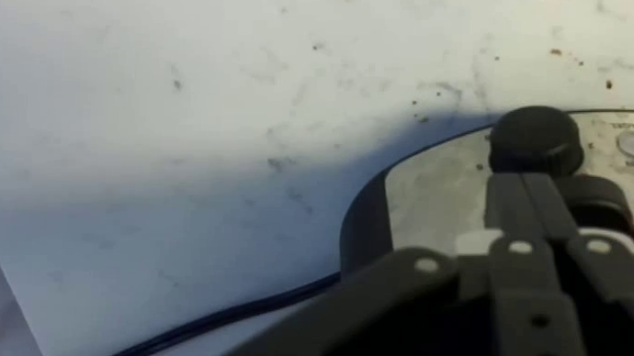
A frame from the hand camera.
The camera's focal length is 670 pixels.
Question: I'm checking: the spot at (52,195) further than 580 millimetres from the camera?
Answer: no

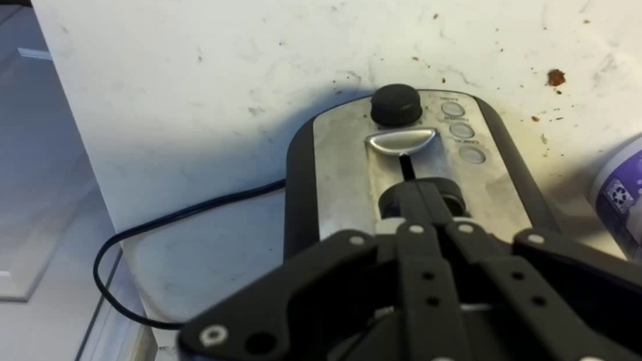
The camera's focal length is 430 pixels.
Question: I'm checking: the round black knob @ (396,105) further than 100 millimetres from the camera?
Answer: yes

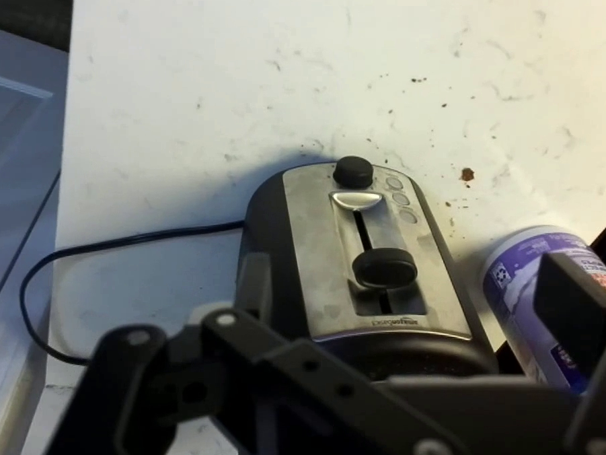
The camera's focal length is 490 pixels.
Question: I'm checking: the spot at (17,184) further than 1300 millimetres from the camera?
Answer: no

